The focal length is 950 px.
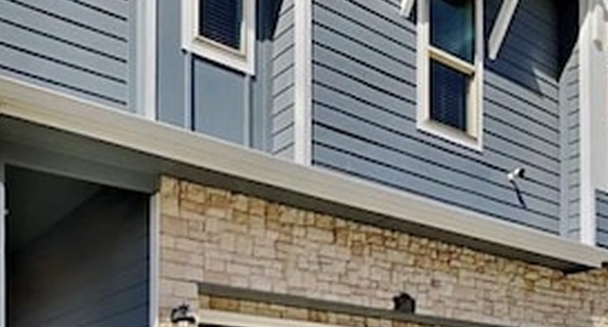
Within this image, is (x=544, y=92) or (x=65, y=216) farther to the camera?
(x=544, y=92)

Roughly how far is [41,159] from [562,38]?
23.0ft

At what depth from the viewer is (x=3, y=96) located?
5409 mm

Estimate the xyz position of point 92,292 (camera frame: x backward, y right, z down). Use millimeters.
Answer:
(-7685, -1717, 1047)

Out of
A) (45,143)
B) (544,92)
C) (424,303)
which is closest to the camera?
(45,143)

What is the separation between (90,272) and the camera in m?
7.76

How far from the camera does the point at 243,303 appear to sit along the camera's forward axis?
7.67 meters

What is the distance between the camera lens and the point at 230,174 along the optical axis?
271 inches

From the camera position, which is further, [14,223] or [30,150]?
[14,223]

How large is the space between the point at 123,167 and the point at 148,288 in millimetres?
903

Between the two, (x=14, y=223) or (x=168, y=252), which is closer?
(x=168, y=252)

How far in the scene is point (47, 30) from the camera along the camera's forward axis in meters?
6.69

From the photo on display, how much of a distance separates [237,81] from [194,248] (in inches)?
60.6

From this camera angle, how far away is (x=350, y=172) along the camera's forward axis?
818 cm

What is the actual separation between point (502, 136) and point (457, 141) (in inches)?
33.3

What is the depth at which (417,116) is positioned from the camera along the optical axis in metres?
8.95

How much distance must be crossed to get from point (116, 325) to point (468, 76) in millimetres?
4526

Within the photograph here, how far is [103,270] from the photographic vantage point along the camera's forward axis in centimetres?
754

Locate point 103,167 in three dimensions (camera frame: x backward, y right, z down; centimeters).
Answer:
(-643, -136, 3)

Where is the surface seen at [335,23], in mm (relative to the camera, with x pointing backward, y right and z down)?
(-8119, 266, -1203)

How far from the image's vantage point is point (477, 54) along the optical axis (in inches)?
383

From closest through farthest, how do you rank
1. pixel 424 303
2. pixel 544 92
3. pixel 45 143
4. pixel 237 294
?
1. pixel 45 143
2. pixel 237 294
3. pixel 424 303
4. pixel 544 92

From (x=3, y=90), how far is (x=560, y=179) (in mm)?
7225
